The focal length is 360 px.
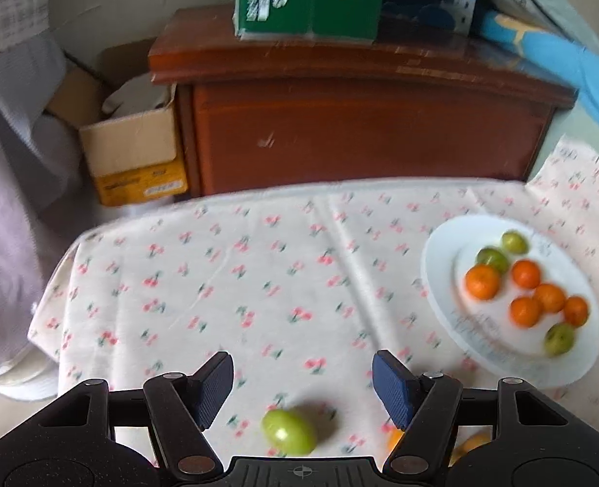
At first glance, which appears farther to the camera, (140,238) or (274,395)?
(140,238)

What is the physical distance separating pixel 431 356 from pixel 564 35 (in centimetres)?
50.6

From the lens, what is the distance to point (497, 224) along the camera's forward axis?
360mm

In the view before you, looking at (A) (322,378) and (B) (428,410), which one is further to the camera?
(A) (322,378)

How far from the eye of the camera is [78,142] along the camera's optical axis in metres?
0.396

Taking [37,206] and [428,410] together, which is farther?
[37,206]

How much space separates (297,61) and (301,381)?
0.244m

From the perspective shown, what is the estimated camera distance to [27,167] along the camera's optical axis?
33.3 cm

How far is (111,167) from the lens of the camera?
1.386ft

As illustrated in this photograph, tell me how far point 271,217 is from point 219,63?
15.8cm

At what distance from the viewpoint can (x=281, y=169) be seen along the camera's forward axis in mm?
360

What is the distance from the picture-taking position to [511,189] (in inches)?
16.93

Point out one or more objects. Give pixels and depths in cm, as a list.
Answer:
- cardboard box (133,148): 41.9 cm
- plate (440,275): 30.3 cm
- brown wooden cabinet (362,128): 34.7 cm
- green fruit (289,431): 19.1 cm

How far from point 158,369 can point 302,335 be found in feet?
0.360

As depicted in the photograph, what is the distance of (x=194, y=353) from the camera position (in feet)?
0.809

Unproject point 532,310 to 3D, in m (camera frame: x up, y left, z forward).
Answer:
(-0.054, -0.199, 0.261)

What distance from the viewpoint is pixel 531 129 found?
394 millimetres

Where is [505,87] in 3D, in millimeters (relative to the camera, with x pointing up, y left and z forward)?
(174, -221, 322)
